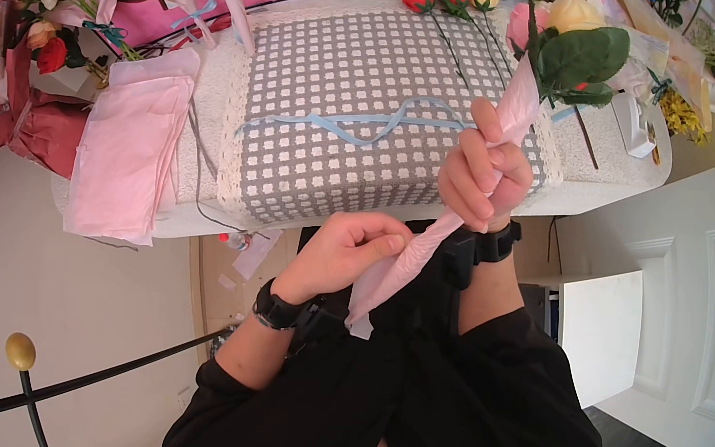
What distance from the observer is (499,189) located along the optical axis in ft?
0.785

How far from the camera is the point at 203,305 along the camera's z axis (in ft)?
3.953

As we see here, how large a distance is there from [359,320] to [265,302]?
109 millimetres

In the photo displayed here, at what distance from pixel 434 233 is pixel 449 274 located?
67mm

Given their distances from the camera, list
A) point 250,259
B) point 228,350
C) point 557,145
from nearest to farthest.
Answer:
point 228,350 → point 557,145 → point 250,259

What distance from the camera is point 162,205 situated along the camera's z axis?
356mm

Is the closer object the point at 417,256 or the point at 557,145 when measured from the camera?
the point at 417,256

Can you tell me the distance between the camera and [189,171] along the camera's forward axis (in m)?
0.372

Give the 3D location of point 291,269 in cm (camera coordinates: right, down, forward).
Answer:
(-6.5, 4.5, 28.7)

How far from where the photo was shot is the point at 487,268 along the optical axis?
0.998 ft

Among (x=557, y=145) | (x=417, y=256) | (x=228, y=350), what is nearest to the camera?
(x=417, y=256)

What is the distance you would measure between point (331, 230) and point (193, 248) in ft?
3.880

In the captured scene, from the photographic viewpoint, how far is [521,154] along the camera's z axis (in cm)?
21.6

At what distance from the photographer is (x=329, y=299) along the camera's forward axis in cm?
31.4

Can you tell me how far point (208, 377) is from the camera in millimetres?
318

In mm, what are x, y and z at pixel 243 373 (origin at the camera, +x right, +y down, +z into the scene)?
(-134, 176, 305)

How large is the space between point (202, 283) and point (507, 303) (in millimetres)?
1290

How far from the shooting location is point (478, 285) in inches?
12.34

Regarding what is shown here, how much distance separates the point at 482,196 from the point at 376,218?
0.351 ft

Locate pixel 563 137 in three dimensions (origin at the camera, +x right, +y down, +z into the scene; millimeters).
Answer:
(317, -139, 370)

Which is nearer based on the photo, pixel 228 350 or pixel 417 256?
pixel 417 256

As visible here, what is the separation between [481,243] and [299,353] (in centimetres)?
27.5
